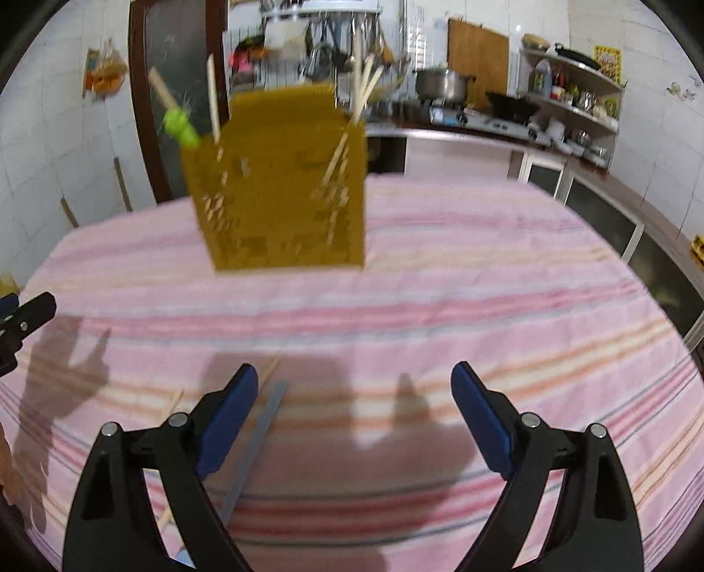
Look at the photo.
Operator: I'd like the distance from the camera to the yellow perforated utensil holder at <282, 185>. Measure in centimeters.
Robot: 19.7 centimetres
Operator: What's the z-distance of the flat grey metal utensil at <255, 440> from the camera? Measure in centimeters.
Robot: 13.3 centimetres
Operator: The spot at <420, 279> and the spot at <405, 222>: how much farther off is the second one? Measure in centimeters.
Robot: 7.2 centimetres
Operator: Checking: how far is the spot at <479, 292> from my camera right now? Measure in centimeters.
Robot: 21.9 centimetres
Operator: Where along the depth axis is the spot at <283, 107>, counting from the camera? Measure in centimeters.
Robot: 21.3 centimetres
